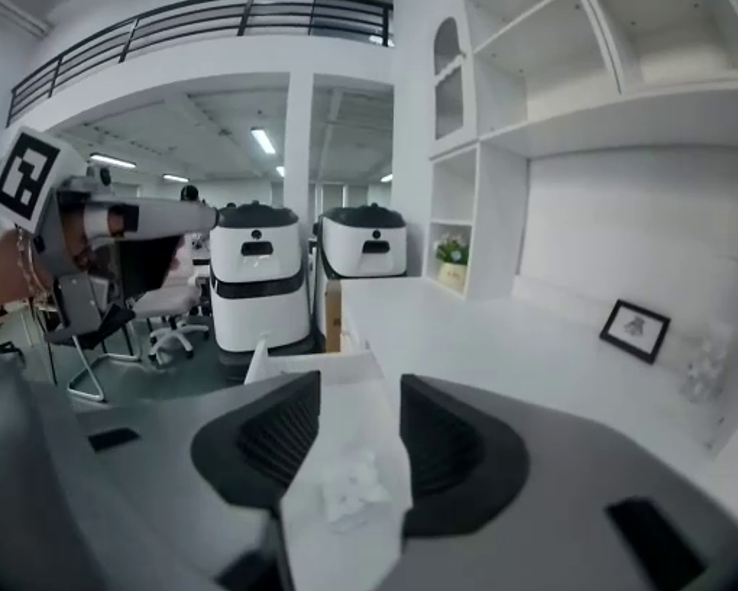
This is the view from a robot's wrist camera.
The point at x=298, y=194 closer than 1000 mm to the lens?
No
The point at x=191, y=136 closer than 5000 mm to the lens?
Yes
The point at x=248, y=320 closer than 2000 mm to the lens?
Yes
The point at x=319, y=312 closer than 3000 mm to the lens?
Yes
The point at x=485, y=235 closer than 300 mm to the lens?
No
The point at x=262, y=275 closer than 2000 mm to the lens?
Yes
